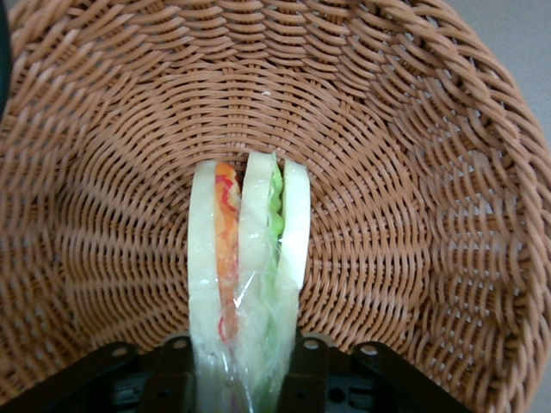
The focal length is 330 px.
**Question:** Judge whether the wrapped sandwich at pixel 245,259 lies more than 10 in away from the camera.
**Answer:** no

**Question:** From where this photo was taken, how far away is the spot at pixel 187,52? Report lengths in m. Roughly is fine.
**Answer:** 0.17 m

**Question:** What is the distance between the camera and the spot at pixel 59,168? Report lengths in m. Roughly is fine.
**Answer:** 0.19 m

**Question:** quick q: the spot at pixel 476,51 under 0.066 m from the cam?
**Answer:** no

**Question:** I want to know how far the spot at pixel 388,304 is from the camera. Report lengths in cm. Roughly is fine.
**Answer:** 19 cm

